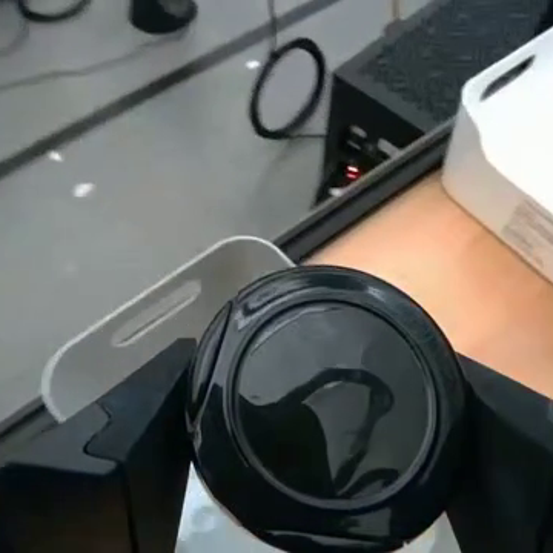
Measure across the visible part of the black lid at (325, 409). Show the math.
True size: about 4.3 cm
Endpoints: (188, 409), (461, 409)
Apparent size = 461 - 188 = 273 px
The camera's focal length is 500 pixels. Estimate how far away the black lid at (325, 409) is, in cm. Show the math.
Depth = focal length * true size / apparent size = 500 * 4.3 / 273 = 7.9 cm
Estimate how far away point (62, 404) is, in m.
0.24
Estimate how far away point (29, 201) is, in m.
1.44
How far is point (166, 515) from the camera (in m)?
0.08
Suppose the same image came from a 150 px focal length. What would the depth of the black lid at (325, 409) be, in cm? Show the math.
Depth = focal length * true size / apparent size = 150 * 4.3 / 273 = 2.4 cm
